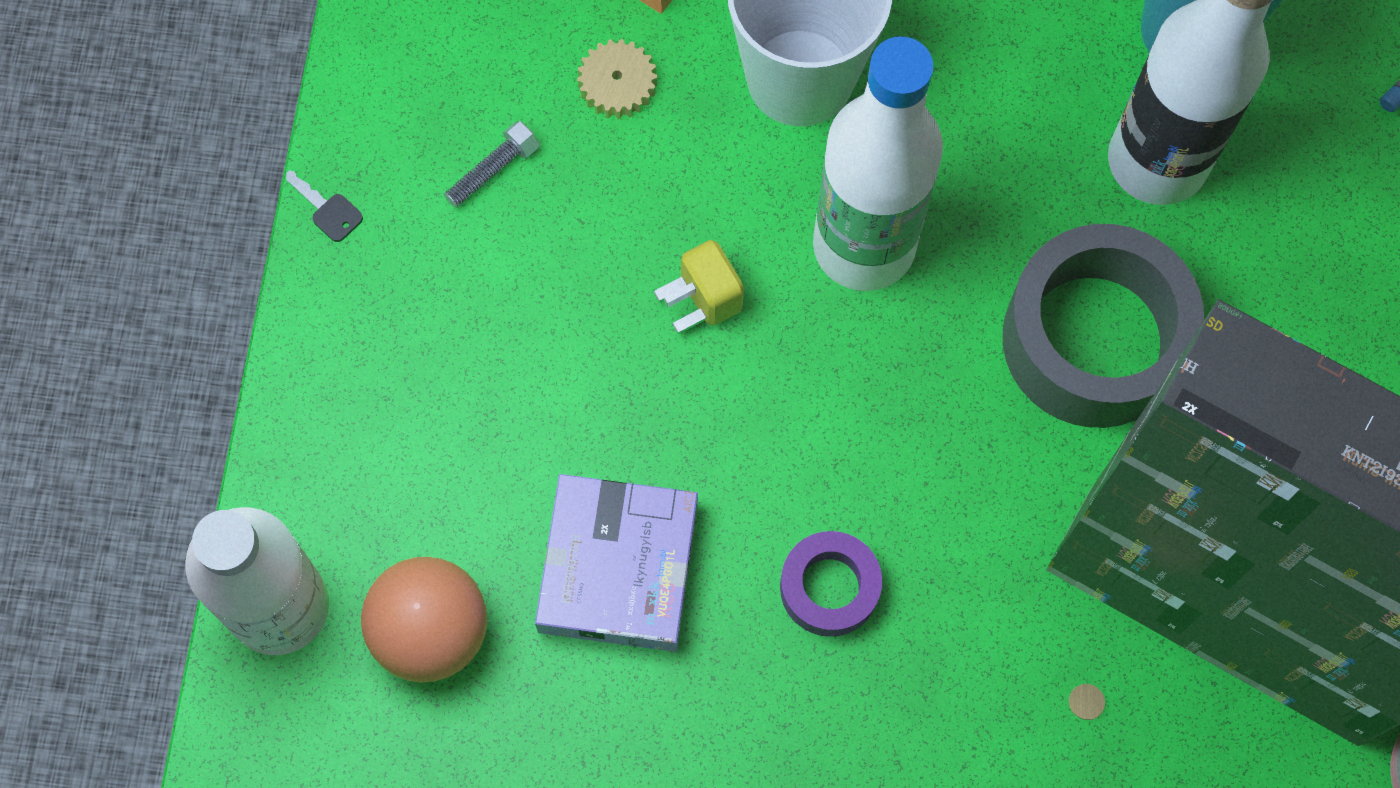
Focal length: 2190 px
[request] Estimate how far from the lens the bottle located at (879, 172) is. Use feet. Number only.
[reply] 3.7
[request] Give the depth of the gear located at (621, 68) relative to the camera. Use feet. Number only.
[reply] 4.2
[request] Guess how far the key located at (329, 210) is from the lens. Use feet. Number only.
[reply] 4.2
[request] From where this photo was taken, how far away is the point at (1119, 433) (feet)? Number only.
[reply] 4.1
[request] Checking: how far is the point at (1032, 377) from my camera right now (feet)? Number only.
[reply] 4.0
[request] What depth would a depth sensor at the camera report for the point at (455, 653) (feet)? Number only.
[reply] 3.8
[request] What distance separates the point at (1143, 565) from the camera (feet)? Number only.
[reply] 3.7
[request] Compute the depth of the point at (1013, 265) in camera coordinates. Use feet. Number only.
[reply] 4.2
